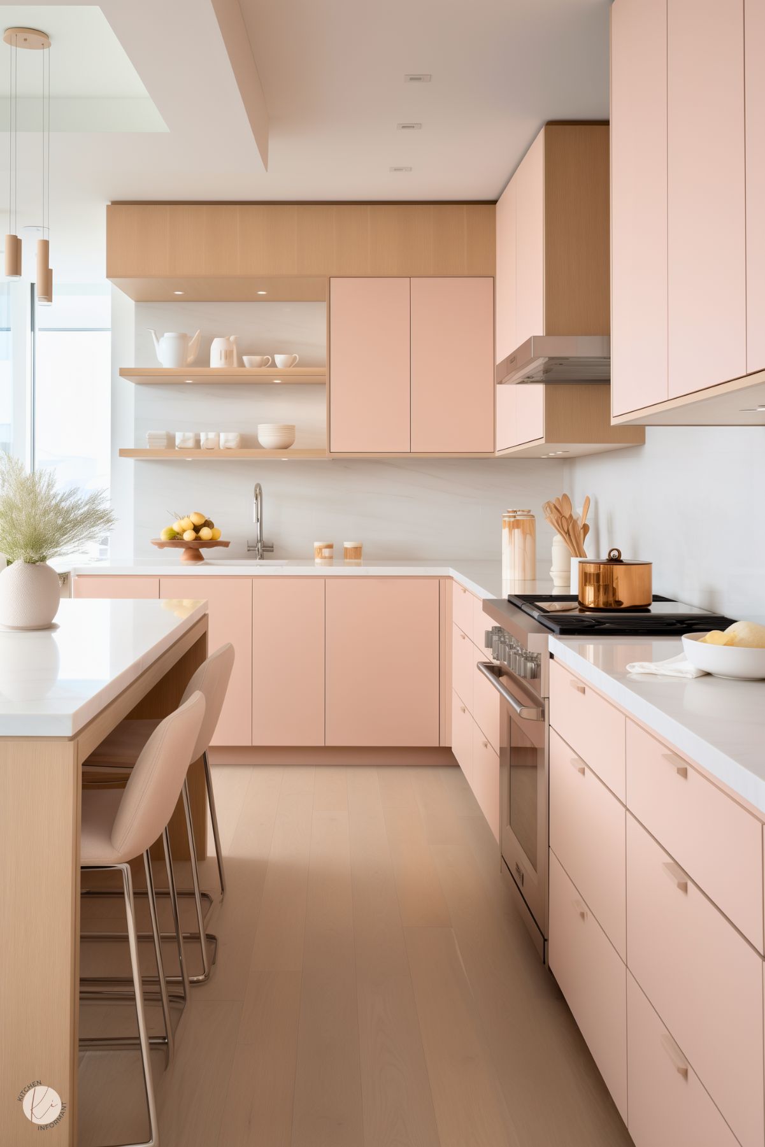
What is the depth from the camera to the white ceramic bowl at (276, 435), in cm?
467.2
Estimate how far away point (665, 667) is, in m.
1.827
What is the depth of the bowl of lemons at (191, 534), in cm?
457.0
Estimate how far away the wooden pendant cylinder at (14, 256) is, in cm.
272.5
